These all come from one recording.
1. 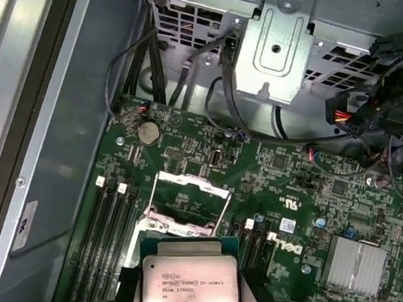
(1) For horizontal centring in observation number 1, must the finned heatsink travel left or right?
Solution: left
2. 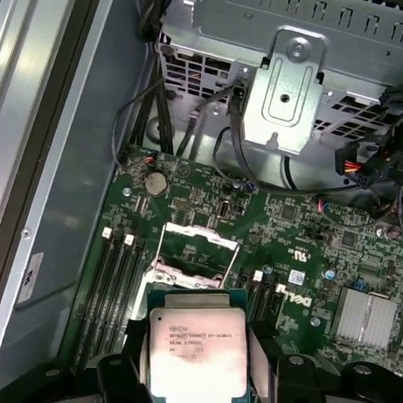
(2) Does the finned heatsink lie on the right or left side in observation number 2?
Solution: right
